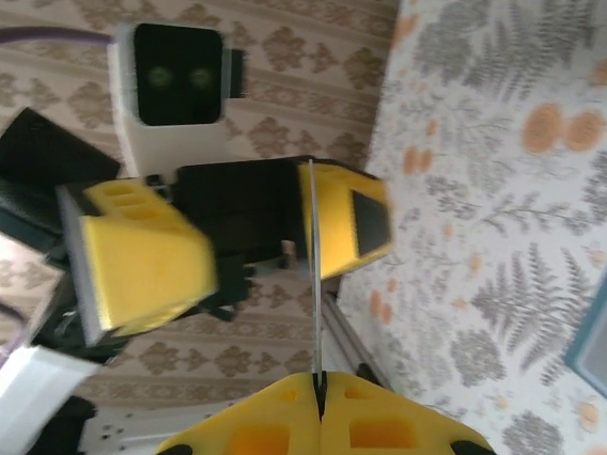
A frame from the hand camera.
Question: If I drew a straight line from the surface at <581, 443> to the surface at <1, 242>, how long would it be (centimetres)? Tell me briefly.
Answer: Best guess: 77.6 centimetres.

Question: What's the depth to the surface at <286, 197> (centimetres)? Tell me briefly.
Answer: Roughly 21.3 centimetres.

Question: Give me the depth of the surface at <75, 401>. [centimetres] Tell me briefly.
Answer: 42.5 centimetres or so.

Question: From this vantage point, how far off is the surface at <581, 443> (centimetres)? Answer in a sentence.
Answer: The depth is 25.8 centimetres.

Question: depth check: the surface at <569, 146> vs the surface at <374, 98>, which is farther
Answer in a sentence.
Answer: The farther one is the surface at <374, 98>.

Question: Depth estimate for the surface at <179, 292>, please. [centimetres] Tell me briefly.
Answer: 11.9 centimetres from the camera.

